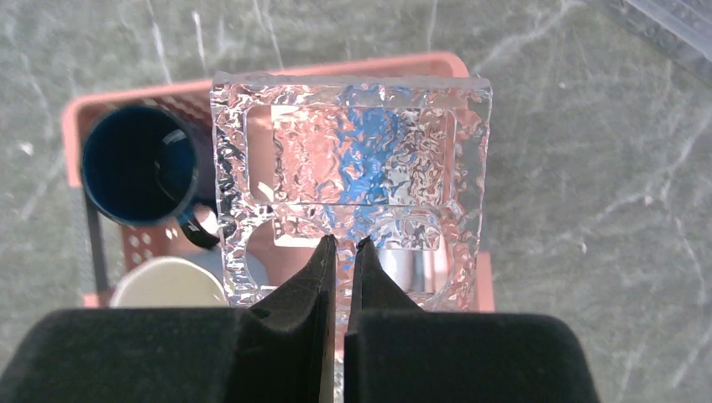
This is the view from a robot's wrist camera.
(1) Distance of pixel x=69, y=83 relative to pixel x=105, y=137?
A. 13 cm
B. 9 cm
C. 19 cm
Solution: A.
(2) Calculate the distance from pixel x=205, y=25 to pixel x=128, y=173.
A. 10 cm
B. 16 cm
Solution: B.
(3) Is it pixel x=427, y=114 or pixel x=105, y=137 that's farther from the camera?
A. pixel x=427, y=114
B. pixel x=105, y=137
Solution: B.
(4) Which one is more in the foreground, pixel x=205, y=25 or pixel x=128, y=173?
A. pixel x=128, y=173
B. pixel x=205, y=25
Solution: A.
(5) I'm trying to figure out if pixel x=101, y=232 or pixel x=69, y=83 is closer to the camera. Which?
A. pixel x=69, y=83
B. pixel x=101, y=232
Solution: B.
(6) Report the depth value at pixel x=589, y=72.
A. 34 cm
B. 18 cm
Solution: A.
(7) Distance from pixel x=101, y=232 to pixel x=589, y=72?
A. 44 cm
B. 29 cm
Solution: A.
